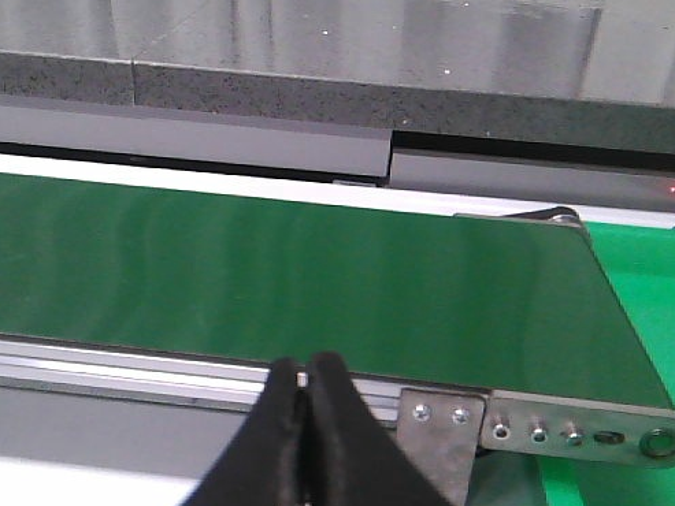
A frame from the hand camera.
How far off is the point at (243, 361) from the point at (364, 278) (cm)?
8.6 centimetres
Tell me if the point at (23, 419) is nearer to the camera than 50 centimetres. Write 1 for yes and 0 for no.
1
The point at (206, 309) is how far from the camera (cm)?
30.8 centimetres
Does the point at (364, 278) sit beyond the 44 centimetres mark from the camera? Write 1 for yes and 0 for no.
0
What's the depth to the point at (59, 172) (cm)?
56.1 centimetres
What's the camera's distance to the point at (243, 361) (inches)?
11.1 inches
